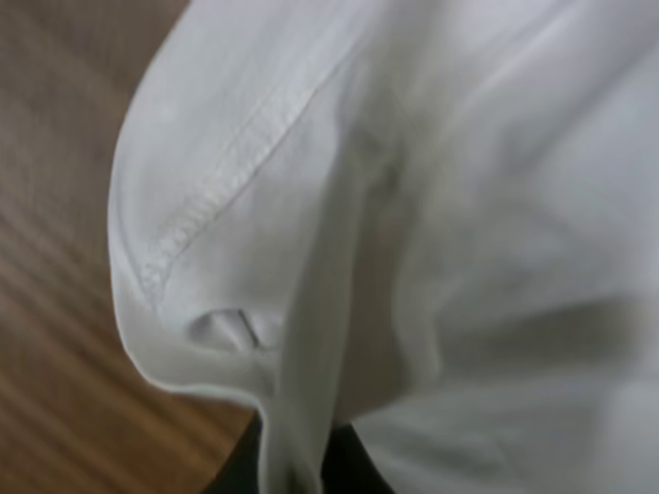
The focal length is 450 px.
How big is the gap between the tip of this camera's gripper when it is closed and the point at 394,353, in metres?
0.023

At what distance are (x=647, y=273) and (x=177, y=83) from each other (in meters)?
0.090

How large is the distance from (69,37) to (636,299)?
111 millimetres

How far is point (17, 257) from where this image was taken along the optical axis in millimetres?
85

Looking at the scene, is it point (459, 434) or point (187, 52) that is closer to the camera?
point (187, 52)

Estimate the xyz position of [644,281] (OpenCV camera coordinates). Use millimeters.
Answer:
(58, 6, 85)

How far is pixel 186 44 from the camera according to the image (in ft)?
0.235

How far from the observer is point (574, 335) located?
0.089m

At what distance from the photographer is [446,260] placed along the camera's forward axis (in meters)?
0.085

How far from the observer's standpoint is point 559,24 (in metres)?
0.069

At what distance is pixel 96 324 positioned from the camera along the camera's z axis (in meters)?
0.090

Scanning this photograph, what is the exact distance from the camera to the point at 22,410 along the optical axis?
9.9 cm

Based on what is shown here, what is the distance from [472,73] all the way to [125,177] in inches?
2.45

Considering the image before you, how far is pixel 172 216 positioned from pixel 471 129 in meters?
0.055

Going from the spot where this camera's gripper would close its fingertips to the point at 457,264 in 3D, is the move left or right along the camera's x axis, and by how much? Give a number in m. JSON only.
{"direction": "right", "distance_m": 0.030}

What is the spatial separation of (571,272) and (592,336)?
1.5cm

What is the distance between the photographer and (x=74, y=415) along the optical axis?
99 millimetres

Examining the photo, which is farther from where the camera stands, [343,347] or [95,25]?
[343,347]

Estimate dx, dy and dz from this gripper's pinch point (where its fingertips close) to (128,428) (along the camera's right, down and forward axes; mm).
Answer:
(-40, 8, 5)

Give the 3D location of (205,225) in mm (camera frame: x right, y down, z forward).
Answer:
(-23, -4, 81)

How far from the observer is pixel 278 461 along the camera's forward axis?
0.214 ft

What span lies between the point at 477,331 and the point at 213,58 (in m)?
0.070

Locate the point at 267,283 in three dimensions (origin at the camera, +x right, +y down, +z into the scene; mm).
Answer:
(-12, 7, 85)

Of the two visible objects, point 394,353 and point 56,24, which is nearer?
point 56,24
